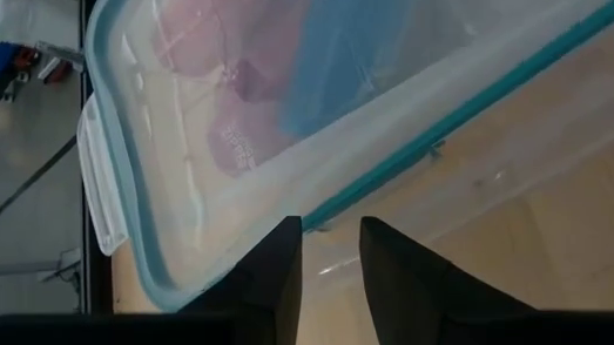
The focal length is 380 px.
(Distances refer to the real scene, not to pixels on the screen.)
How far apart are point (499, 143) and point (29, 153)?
3.336 metres

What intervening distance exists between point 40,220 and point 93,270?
8.595 ft

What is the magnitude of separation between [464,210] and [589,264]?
0.158ft

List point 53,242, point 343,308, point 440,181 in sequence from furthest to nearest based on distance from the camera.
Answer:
1. point 53,242
2. point 343,308
3. point 440,181

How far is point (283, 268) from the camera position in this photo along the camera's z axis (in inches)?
2.89

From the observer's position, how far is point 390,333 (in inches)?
3.34

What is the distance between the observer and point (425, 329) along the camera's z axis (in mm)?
68

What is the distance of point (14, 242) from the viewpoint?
269.1 centimetres

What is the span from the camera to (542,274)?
0.149 m

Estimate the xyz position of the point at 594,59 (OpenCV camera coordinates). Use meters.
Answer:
(0.111, -0.044, 0.146)

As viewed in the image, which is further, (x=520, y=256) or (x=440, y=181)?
(x=440, y=181)

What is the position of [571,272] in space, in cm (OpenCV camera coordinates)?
(9.9, 3.8, 14.3)

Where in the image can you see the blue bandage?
[336, 70]

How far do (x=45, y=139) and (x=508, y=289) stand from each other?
3106 mm

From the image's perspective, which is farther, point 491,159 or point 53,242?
point 53,242

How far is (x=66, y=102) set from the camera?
2.437 meters

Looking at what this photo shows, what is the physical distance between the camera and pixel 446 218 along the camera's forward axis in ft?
0.570

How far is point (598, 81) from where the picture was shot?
0.145 meters
